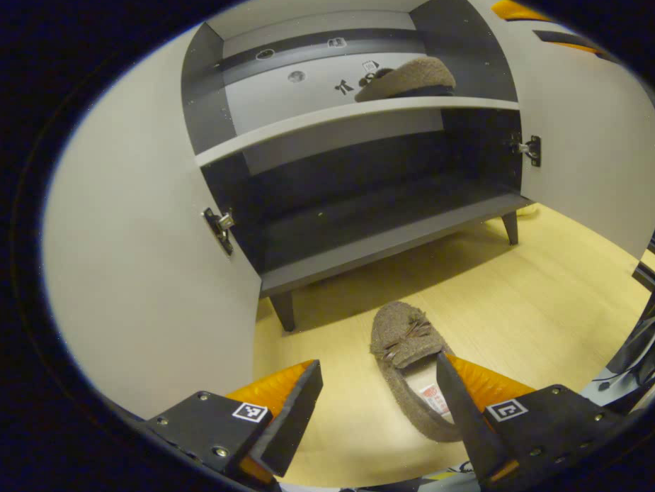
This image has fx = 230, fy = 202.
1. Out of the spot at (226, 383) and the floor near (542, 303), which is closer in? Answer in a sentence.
That's the spot at (226, 383).
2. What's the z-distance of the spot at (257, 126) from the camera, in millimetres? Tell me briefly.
401 millimeters from the camera.
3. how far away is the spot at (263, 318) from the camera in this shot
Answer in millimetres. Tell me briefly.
Depth: 383 millimeters.
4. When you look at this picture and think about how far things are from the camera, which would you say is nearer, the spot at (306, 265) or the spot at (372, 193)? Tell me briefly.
The spot at (306, 265).
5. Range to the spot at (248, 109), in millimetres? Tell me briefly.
Estimated at 374 millimeters.
